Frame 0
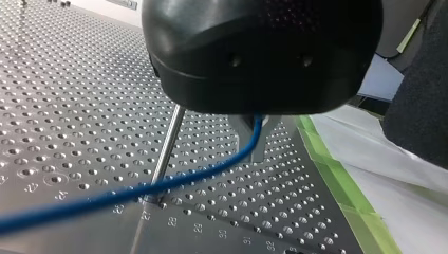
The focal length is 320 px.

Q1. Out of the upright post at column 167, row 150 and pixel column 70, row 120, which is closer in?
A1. upright post at column 167, row 150

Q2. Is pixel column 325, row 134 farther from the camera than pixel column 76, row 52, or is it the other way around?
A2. pixel column 325, row 134

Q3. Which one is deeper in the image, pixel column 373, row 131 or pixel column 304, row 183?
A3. pixel column 373, row 131

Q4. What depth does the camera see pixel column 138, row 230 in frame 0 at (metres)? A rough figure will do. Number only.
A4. 0.22

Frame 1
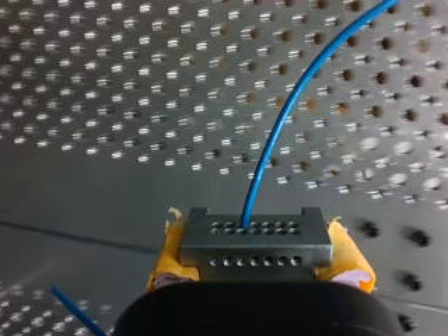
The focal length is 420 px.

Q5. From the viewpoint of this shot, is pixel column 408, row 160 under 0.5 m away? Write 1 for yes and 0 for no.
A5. 1

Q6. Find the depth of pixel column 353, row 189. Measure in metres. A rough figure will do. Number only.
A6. 0.26

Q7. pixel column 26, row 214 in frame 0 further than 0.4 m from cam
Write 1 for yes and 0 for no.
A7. 0

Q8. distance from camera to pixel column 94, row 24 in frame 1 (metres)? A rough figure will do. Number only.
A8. 0.29

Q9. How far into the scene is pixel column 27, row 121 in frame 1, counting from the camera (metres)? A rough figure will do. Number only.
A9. 0.32

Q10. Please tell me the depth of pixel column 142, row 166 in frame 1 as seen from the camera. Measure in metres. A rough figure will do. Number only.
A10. 0.30

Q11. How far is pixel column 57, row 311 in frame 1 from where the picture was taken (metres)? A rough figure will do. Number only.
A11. 0.35

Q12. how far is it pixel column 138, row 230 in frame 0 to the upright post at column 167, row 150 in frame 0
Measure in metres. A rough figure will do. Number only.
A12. 0.06

